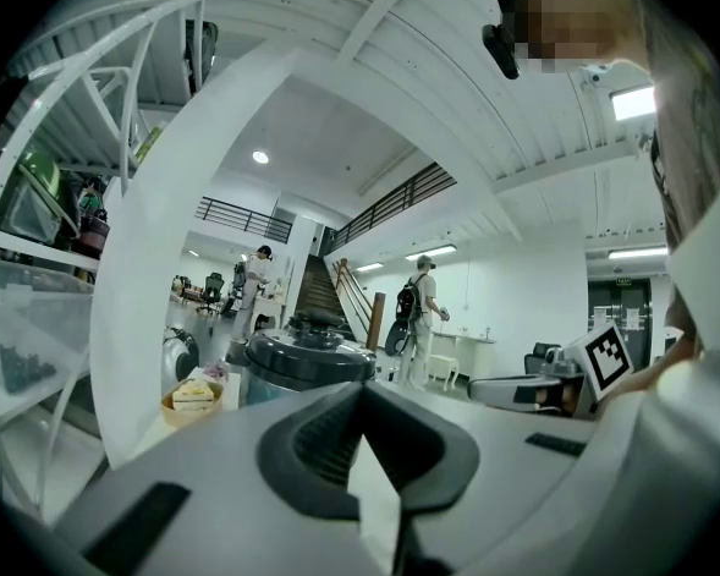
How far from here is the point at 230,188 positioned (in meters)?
5.284

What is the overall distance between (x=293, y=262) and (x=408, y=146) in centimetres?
456.2

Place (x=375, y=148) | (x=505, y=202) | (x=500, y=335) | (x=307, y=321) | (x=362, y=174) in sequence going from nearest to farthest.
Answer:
(x=307, y=321), (x=505, y=202), (x=500, y=335), (x=375, y=148), (x=362, y=174)

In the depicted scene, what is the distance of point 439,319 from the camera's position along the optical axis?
11.593ft

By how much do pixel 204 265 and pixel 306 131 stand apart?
600.4 cm

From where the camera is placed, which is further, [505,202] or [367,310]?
[367,310]

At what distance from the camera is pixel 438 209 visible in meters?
2.528

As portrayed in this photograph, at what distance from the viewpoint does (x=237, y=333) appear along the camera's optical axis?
8.055ft

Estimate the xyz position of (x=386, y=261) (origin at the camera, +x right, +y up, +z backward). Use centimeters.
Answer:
(80.2, 80.7, -540.7)

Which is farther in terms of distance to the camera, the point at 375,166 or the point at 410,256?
the point at 375,166

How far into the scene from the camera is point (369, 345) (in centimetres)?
312.1

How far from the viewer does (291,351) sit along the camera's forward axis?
240 millimetres

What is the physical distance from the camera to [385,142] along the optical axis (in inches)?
173.09

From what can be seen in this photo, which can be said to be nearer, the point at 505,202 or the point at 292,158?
the point at 505,202

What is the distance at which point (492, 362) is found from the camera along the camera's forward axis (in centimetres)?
218.8

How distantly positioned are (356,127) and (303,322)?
5780mm

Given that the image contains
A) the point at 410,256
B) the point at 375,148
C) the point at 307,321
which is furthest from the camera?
the point at 375,148

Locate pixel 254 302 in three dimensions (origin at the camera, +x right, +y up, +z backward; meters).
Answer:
(-1.579, -0.216, -2.530)

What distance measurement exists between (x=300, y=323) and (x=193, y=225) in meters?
7.099

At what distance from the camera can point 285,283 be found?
295.1 cm

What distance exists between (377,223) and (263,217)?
14.739 ft

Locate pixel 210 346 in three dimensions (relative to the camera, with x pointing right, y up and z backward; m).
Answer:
(-1.968, -0.767, -1.961)

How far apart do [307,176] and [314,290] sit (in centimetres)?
469.5
